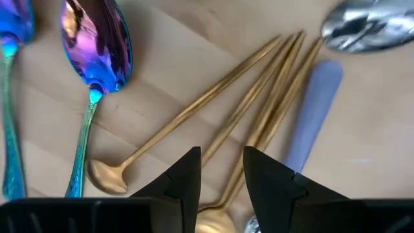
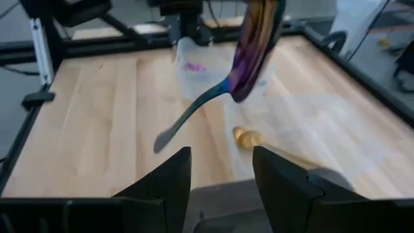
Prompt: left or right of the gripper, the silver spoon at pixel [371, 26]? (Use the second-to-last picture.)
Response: right

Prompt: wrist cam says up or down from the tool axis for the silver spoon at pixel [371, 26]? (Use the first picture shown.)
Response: up

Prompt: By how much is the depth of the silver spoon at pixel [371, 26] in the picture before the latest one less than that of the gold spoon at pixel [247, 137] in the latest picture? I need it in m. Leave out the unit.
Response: 0.266

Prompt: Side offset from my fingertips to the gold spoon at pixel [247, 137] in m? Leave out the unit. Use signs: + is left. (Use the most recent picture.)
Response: -0.062

